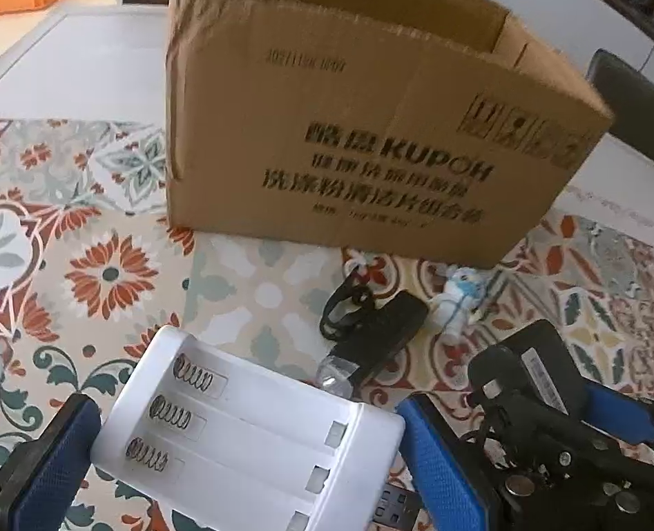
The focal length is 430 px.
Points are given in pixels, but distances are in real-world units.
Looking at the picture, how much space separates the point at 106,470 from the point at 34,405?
0.363 feet

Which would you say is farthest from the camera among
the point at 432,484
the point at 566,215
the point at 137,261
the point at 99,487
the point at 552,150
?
the point at 566,215

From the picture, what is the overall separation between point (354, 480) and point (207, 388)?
4.7 cm

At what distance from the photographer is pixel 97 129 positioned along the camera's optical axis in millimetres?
287

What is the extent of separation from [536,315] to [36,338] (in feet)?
1.079

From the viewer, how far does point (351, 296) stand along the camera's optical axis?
0.238 m

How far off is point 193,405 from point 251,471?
0.024 metres

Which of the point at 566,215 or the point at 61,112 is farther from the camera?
the point at 566,215

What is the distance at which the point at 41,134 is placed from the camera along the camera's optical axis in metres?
0.270

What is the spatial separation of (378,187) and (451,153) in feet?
0.145

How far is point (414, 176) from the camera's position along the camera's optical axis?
0.220 m

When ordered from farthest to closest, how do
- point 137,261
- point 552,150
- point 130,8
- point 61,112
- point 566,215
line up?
point 130,8 > point 566,215 > point 61,112 > point 137,261 > point 552,150

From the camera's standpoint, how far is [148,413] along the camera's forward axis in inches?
3.93

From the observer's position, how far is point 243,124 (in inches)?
7.37

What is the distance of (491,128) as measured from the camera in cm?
19.3

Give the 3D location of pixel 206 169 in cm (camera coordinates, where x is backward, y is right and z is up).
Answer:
(-20.7, -6.1, 5.0)

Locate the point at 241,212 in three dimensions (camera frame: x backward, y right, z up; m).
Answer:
(-0.237, -0.048, 0.031)

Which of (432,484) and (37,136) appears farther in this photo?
(37,136)

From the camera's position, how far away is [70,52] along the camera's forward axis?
0.355m

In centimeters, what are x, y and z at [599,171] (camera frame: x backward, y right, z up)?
(-50.8, 39.6, 13.5)

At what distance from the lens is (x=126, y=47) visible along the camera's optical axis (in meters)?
0.378

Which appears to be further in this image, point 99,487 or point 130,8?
point 130,8

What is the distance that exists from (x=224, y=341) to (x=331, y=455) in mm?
124
